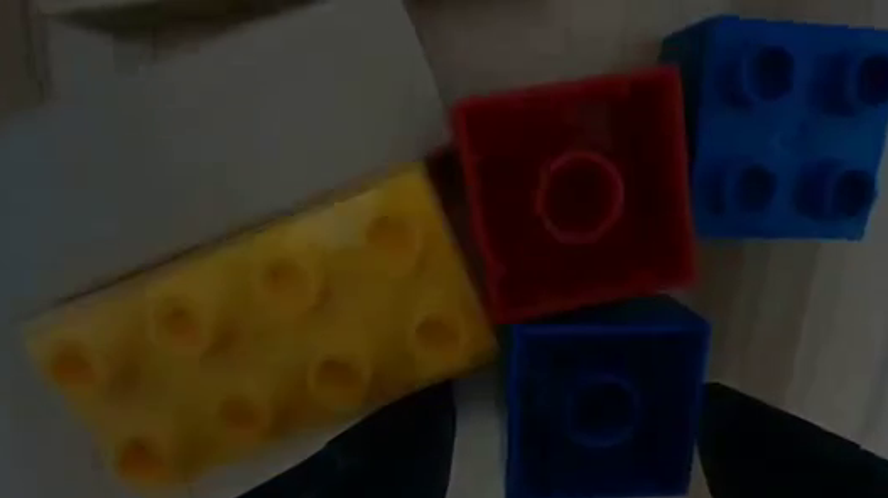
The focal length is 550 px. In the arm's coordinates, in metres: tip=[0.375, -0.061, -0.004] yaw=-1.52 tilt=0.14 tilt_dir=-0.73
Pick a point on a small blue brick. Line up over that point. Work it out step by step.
Small blue brick: pixel (600, 405)
Where the gripper would land: (580, 399)
Offset right in the image ≈ -0.001 m
Offset up in the image ≈ 0.007 m
Image right, in the arm's axes = (cos(yaw), sin(yaw)) = (cos(-1.52), sin(-1.52)) = (0.051, -0.999)
Image up, in the arm's axes = (-sin(yaw), cos(yaw)) = (0.999, 0.051)
Move = offset right × image right + offset up × image up = -0.001 × (0.051, -0.999) + 0.007 × (0.999, 0.051) = (0.007, 0.001) m
Target = tip + move = (0.375, -0.061) + (0.007, 0.001) = (0.382, -0.060) m
Length of the move = √(0.007² + 0.001²) = 0.007 m
Already lined up (within 0.02 m)? 0.007 < 0.02, so yes
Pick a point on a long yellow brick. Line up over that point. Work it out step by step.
Long yellow brick: pixel (262, 328)
Where the gripper would land: (580, 399)
Offset right in the image ≈ -0.052 m
Offset up in the image ≈ 0.022 m
Image right, in the arm's axes = (cos(yaw), sin(yaw)) = (cos(-1.52), sin(-1.52)) = (0.051, -0.999)
Image up, in the arm's axes = (-sin(yaw), cos(yaw)) = (0.999, 0.051)
Move = offset right × image right + offset up × image up = -0.052 × (0.051, -0.999) + 0.022 × (0.999, 0.051) = (0.019, 0.053) m
Target = tip + move = (0.375, -0.061) + (0.019, 0.053) = (0.394, -0.008) m
Length of the move = √(0.019² + 0.053²) = 0.056 m
Already lined up (within 0.02 m)? 0.056 ≥ 0.02, so no
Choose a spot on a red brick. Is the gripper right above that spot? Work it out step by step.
Red brick: pixel (574, 188)
Where the gripper would land: (580, 399)
Offset right in the image ≈ -0.006 m
Offset up in the image ≈ 0.042 m
Image right, in the arm's axes = (cos(yaw), sin(yaw)) = (cos(-1.52), sin(-1.52)) = (0.051, -0.999)
Image up, in the arm's axes = (-sin(yaw), cos(yaw)) = (0.999, 0.051)
Move = offset right × image right + offset up × image up = -0.006 × (0.051, -0.999) + 0.042 × (0.999, 0.051) = (0.042, 0.008) m
Target = tip + move = (0.375, -0.061) + (0.042, 0.008) = (0.417, -0.053) m
Length of the move = √(0.042² + 0.008²) = 0.043 m
Lined up (within 0.02 m)? 0.043 ≥ 0.02, so no
